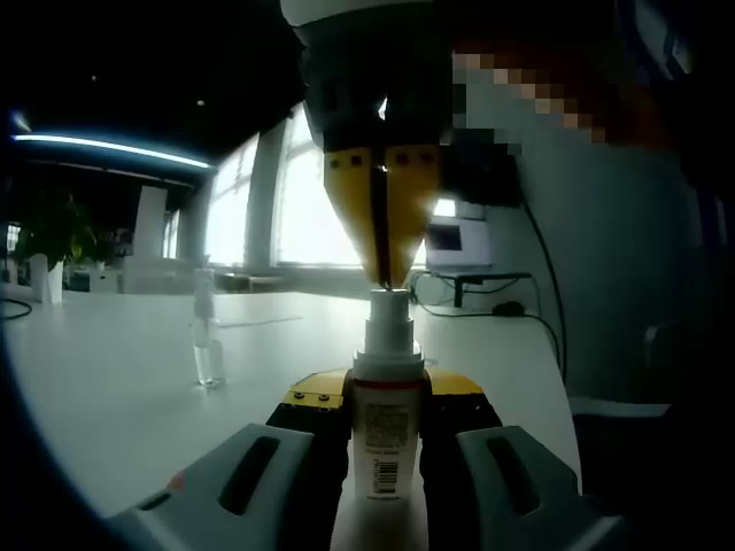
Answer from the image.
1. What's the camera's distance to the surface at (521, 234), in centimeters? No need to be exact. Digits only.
100
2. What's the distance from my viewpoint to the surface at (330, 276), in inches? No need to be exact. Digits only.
70
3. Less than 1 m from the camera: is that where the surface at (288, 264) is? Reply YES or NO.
NO
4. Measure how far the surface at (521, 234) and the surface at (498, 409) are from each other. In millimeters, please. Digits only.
1061
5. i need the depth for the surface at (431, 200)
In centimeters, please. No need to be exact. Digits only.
9
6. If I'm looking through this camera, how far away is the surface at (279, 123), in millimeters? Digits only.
2370
